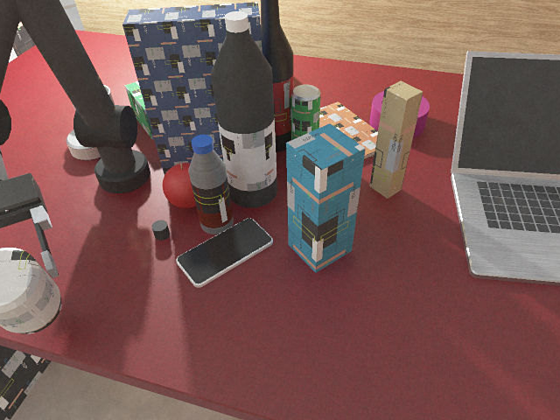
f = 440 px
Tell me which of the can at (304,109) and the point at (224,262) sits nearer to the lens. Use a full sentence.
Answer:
Out of the can at (304,109) and the point at (224,262), closest to the camera is the point at (224,262).
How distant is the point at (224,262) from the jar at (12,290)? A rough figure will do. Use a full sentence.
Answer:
distance from the jar at (12,290) to the point at (224,262) is roughly 11 inches
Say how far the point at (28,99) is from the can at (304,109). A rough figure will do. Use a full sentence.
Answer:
The can at (304,109) lies at a distance from the point at (28,99) of about 27 inches.
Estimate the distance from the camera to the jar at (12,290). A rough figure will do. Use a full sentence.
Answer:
The jar at (12,290) appears at a camera distance of 19 inches.
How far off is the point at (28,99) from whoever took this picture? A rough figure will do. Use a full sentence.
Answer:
Looking through the camera, the point at (28,99) is about 41 inches away.
